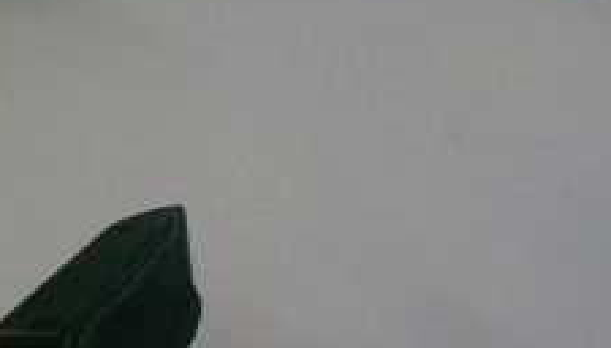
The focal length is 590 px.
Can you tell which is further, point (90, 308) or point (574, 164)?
point (574, 164)

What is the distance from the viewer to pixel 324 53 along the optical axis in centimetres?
28.5

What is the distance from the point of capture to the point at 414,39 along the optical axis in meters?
0.305

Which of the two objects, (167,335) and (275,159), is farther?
(275,159)

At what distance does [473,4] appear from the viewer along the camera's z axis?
345 mm

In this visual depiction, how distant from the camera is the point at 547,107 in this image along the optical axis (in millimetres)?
270

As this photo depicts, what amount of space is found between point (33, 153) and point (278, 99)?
9.4cm

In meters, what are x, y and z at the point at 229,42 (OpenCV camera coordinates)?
(-0.035, -0.061, 0.284)

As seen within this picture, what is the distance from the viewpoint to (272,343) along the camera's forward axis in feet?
0.544

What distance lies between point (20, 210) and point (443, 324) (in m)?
0.137

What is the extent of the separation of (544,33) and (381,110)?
0.449ft

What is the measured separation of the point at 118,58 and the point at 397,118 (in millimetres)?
123

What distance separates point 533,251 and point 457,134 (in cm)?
6.6

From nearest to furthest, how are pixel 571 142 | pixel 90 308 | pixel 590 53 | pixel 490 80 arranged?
pixel 90 308 → pixel 571 142 → pixel 490 80 → pixel 590 53

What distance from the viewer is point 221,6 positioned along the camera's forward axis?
1.013 feet

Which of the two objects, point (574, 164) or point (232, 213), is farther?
point (574, 164)

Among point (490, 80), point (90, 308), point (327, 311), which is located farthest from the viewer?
point (490, 80)

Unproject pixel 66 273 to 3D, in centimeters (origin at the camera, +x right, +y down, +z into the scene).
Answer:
(-2.9, 1.2, 7.5)

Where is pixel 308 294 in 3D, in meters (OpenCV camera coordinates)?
(0.001, 0.037, 0.179)

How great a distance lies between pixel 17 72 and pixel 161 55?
2.22 inches

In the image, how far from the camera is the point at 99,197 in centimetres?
20.3

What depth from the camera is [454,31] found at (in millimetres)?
317

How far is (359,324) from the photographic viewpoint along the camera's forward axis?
6.78 inches
